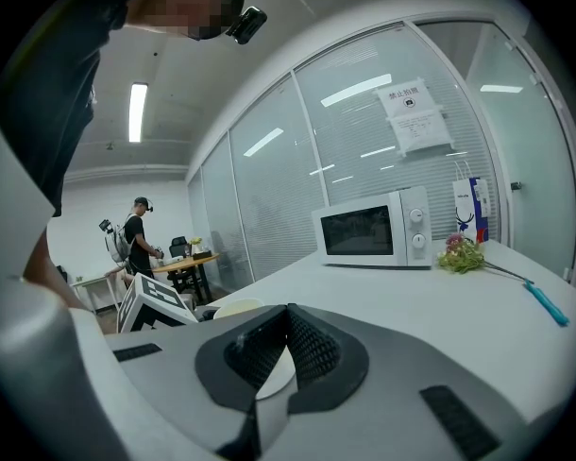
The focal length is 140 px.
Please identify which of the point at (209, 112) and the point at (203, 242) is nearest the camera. the point at (209, 112)
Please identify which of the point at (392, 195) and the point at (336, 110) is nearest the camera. the point at (392, 195)
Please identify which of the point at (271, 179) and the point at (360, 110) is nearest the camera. the point at (360, 110)
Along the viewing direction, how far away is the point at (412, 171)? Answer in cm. 59.9 centimeters
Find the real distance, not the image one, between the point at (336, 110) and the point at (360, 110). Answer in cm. 16.3 centimeters
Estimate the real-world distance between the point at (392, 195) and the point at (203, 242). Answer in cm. 307.3 centimeters
